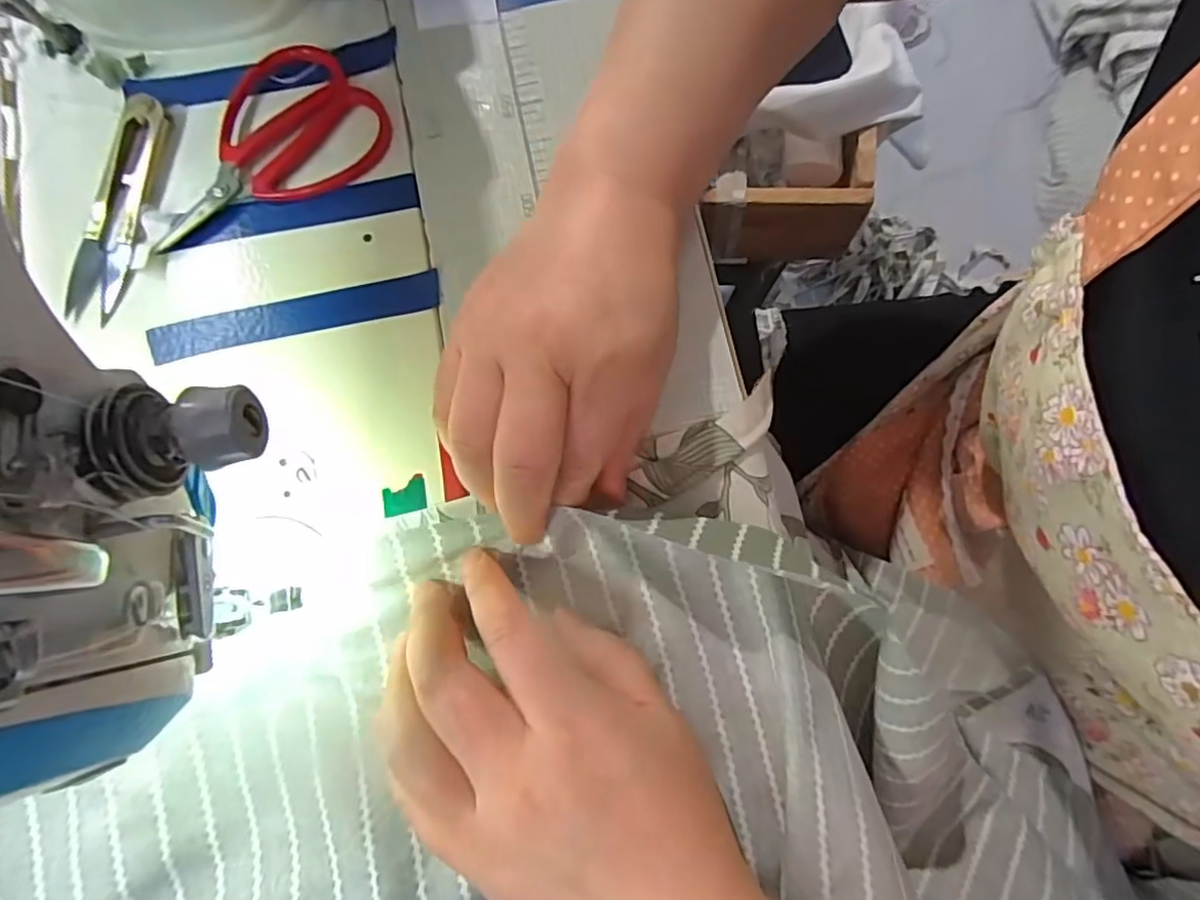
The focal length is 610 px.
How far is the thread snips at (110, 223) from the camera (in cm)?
26.6
